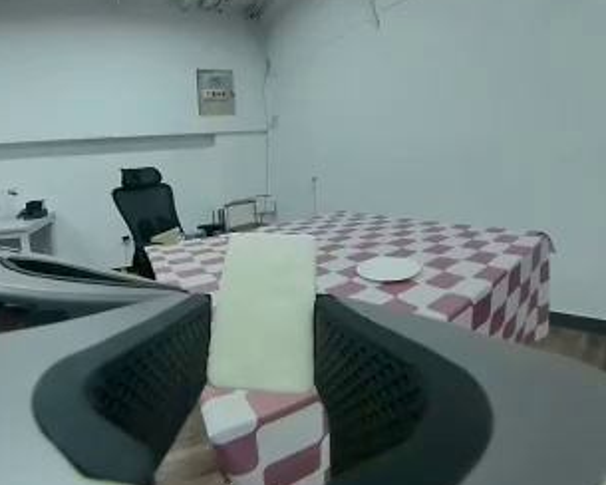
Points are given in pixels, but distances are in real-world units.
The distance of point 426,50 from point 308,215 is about 1.96 metres.
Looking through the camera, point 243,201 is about 3.24 metres away.
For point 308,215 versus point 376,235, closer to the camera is point 376,235.
